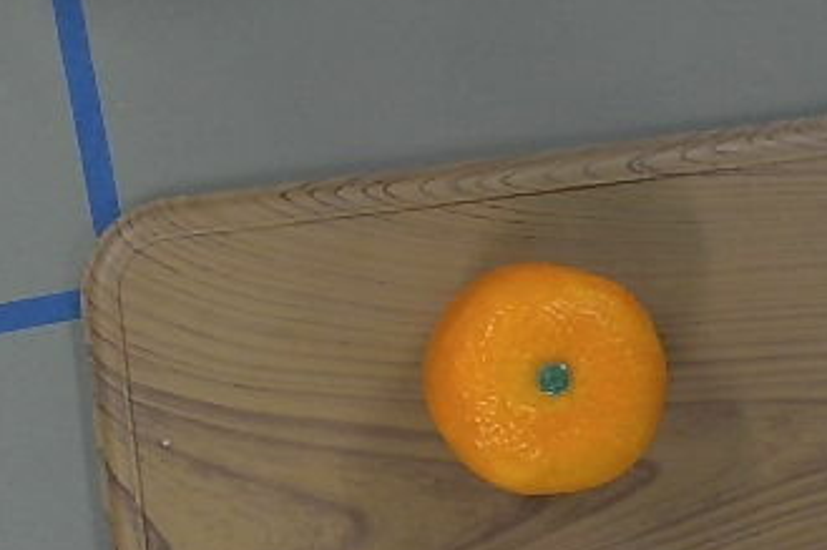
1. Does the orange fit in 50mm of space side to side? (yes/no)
No.
